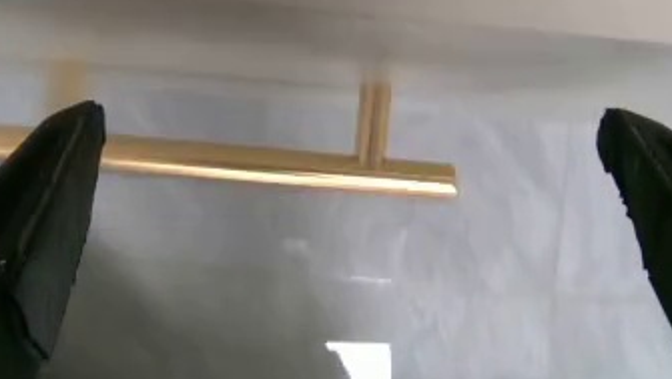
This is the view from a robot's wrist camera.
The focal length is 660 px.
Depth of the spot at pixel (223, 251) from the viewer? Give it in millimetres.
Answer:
I'd estimate 652 mm.
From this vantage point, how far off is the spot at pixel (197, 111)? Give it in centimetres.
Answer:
It's about 63.2 cm away.
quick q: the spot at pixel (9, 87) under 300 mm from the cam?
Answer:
nope
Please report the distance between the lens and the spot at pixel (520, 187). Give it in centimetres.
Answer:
The depth is 66.1 cm.
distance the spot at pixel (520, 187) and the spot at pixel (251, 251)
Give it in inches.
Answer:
That's roughly 10.7 in.
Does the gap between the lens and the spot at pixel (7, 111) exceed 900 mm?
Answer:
nope
